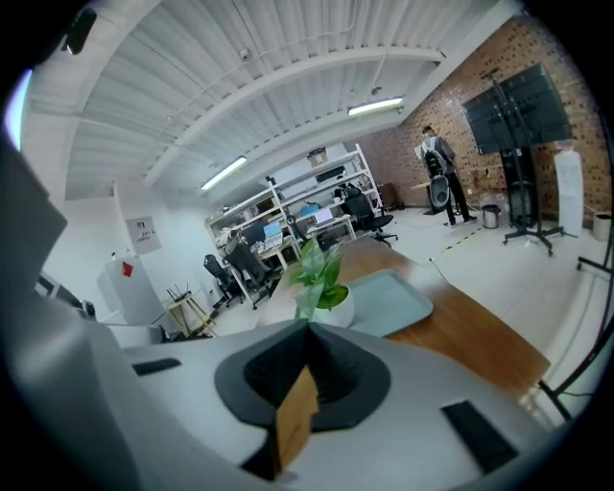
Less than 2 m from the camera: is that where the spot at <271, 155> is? no
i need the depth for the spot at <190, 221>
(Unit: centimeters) 275.1 cm
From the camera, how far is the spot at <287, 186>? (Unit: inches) 127.7 in
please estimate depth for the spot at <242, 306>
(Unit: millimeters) 2426 mm
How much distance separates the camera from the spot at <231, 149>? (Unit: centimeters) 246.4 cm
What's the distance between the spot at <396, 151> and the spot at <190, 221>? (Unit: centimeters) 596.3 cm
